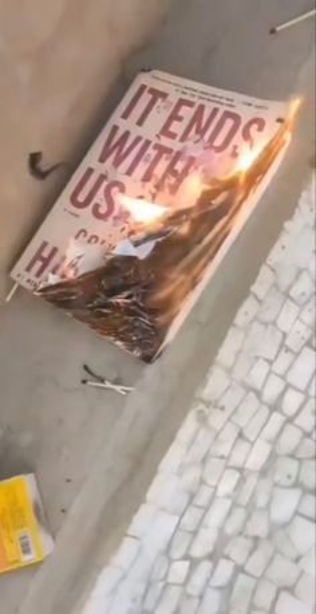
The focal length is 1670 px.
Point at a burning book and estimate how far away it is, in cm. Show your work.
Position in the image: (154, 208)
Opposite edges: (74, 315), (240, 95)
Apparent size = √((240 − 74)² + (315 − 95)²) = 276 px
Physical size ≈ 20.5 cm
Depth = focal length × physical size ÷ apparent size = 1670 × 20.5 ÷ 276 = 124.0 cm
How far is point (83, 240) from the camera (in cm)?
125.1
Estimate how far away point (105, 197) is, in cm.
126.6
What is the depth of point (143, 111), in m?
1.293
